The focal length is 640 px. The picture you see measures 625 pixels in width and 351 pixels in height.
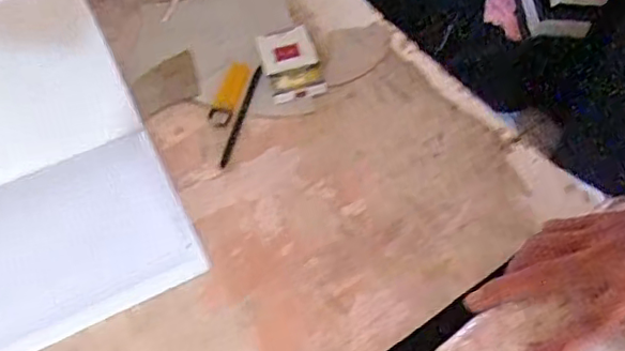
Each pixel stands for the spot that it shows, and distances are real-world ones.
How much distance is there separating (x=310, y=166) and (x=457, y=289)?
7.51 inches

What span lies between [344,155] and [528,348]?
284mm

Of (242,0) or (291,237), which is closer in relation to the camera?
(291,237)

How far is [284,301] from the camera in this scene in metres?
0.570

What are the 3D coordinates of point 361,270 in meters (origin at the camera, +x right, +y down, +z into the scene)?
(0.044, 0.086, 0.584)

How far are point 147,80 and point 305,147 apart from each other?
197mm

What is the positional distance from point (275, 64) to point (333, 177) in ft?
0.497

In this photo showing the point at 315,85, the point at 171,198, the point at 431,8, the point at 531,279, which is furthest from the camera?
the point at 431,8

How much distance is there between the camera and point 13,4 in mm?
660

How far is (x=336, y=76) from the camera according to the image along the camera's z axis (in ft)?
2.318

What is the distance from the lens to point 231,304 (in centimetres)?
57.1

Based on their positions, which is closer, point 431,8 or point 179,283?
point 179,283

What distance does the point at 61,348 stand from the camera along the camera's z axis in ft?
1.809

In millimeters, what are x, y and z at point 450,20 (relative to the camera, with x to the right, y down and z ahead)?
(399, -448, 1867)

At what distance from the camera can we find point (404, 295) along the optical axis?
22.21 inches

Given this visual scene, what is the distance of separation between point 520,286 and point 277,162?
0.943ft

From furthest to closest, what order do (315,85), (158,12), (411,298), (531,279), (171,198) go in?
1. (158,12)
2. (315,85)
3. (171,198)
4. (411,298)
5. (531,279)

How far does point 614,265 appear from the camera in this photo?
0.435 metres

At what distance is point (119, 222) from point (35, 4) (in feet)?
0.824

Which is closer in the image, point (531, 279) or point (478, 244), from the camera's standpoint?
point (531, 279)

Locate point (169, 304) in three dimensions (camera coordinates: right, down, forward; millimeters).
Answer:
(-128, 115, 576)

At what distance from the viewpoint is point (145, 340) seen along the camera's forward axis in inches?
21.92

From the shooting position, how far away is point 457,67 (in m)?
1.817
